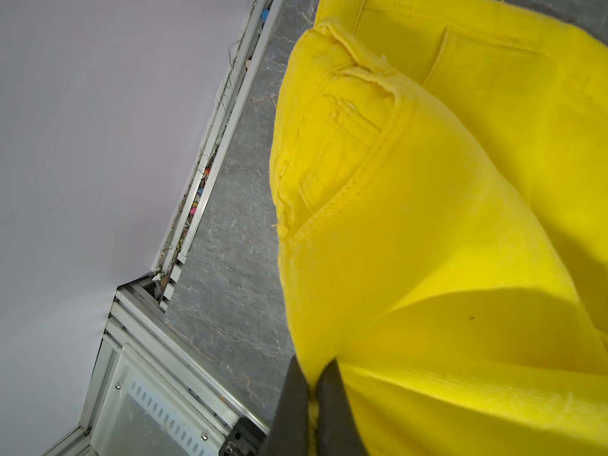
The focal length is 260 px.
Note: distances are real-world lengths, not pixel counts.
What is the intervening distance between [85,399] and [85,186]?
1.255 ft

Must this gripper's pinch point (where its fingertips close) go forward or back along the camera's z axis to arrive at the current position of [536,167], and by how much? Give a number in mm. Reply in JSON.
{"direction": "forward", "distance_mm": 72}

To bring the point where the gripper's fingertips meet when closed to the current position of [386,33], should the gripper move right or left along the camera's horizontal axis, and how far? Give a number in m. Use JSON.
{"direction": "right", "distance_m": 0.058}

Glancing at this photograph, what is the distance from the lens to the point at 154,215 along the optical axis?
0.33m

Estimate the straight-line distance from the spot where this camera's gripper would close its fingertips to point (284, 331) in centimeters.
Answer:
18.4

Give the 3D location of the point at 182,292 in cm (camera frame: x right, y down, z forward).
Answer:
(-14.9, 7.3, 31.3)

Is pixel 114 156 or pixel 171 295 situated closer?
pixel 114 156

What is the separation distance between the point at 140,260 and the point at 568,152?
451mm

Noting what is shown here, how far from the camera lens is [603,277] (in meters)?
0.16

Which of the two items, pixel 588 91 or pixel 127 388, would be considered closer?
pixel 588 91

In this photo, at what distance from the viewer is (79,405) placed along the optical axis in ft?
1.41

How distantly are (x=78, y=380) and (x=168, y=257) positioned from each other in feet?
0.75

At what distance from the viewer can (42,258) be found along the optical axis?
0.797 ft

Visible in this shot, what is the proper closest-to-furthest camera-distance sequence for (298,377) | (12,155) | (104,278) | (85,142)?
(298,377) < (12,155) < (85,142) < (104,278)

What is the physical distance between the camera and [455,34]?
169 mm

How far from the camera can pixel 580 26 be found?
15.7 centimetres

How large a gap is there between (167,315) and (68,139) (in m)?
0.21

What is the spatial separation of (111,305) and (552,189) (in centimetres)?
49.0

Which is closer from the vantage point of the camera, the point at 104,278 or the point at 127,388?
the point at 104,278

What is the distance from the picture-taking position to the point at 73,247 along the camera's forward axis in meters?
0.26

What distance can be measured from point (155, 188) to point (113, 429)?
37.7 centimetres

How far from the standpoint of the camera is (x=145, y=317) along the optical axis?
34.3 cm

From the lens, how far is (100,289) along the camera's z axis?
32.5cm

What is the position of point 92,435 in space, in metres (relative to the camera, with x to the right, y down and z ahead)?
(-0.354, 0.324, 0.431)

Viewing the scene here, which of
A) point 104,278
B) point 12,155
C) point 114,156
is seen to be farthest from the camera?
point 104,278

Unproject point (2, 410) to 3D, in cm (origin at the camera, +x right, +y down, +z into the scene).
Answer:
(-35.0, 19.8, 29.9)

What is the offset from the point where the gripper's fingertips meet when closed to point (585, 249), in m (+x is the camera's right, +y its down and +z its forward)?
(0.178, -0.037, 0.066)
